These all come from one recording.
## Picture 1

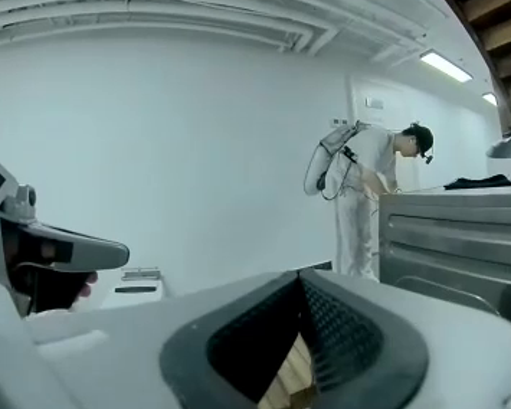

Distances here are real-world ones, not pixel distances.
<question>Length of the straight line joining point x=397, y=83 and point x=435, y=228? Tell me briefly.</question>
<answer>Looks like 9.3 feet.</answer>
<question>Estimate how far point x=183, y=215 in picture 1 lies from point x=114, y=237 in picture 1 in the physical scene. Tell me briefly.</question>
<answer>1.9 feet</answer>
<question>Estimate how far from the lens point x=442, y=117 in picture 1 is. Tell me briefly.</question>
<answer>It's about 8.3 feet away.</answer>
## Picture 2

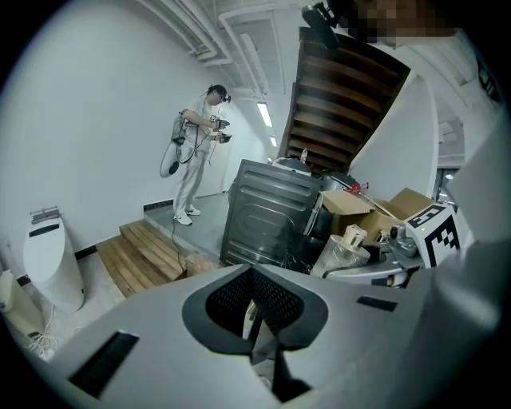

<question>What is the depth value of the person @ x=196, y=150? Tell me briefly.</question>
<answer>Close to 4.0 feet.</answer>
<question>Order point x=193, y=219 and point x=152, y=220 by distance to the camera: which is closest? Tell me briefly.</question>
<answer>Point x=152, y=220 is nearer.</answer>
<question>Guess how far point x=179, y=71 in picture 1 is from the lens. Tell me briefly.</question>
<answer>Roughly 5.3 feet from the viewpoint.</answer>
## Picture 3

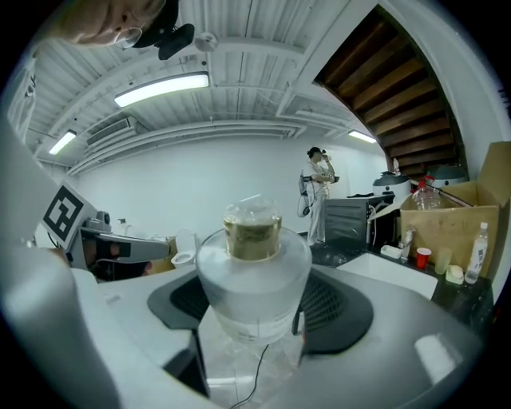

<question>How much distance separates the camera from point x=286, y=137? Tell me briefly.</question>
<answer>That's 8.1 feet.</answer>
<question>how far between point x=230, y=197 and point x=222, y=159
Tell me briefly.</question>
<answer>Straight line: 2.5 feet.</answer>
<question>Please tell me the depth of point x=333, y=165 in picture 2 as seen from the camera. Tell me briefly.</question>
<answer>7.1 feet from the camera.</answer>
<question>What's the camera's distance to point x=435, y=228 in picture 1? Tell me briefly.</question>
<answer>Estimated at 1.6 feet.</answer>
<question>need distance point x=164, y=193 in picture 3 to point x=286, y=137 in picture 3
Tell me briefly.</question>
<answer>I'd say 9.4 feet.</answer>
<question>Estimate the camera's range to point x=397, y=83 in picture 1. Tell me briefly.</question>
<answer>Somewhere near 7.4 feet.</answer>
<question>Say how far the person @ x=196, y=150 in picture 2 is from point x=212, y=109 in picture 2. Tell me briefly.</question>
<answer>The distance is about 4.1 feet.</answer>
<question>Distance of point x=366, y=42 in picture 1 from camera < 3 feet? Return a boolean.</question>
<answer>False</answer>
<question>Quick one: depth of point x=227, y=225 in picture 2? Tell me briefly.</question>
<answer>It's roughly 2.8 feet from the lens.</answer>
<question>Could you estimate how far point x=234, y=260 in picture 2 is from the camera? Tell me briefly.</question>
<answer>3.0 feet.</answer>
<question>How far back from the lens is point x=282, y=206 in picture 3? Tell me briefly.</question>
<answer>The camera is 8.2 feet from point x=282, y=206 in picture 3.</answer>
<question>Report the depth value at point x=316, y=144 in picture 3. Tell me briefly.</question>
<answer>8.7 feet.</answer>
